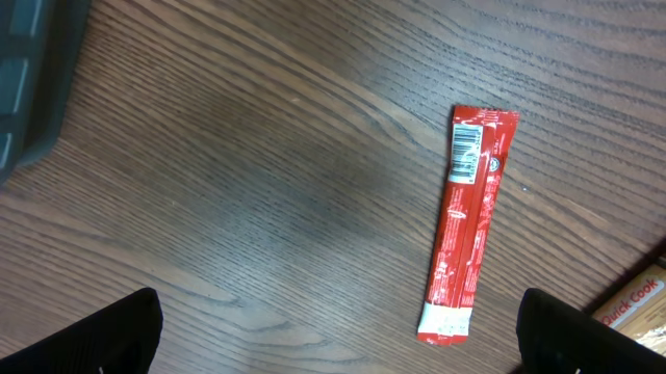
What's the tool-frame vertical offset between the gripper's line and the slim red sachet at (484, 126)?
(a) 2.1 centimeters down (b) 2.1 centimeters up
(b)
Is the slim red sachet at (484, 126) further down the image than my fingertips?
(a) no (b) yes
(a)
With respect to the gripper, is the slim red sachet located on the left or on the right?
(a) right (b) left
(a)
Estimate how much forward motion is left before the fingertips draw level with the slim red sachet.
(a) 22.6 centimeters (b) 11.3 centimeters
(b)
